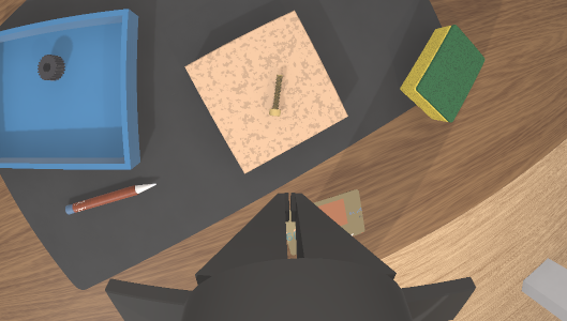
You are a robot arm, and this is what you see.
Compute the depth of the sponge near 444,74 in camera coordinates.
A) 1.2 in B) 2.5 in C) 5.0 in D) 10.2 in
D) 10.2 in
Compute the depth of the gear near 55,67 in camera coordinates.
A) 2.9 in B) 8.5 in C) 1.7 in D) 4.9 in
B) 8.5 in
Compute the depth of the card near 338,210 in camera coordinates.
A) 6.0 in B) 12.3 in
B) 12.3 in
Compute the depth of the tray near 66,104 in camera coordinates.
A) 5.2 in B) 9.5 in
B) 9.5 in
Compute the depth of the bolt near 277,97 in camera coordinates.
A) 4.5 in B) 2.1 in C) 9.4 in D) 19.8 in
C) 9.4 in
Compute the depth of the pen near 106,198 in camera coordinates.
A) 28.6 in B) 17.2 in C) 10.3 in
C) 10.3 in
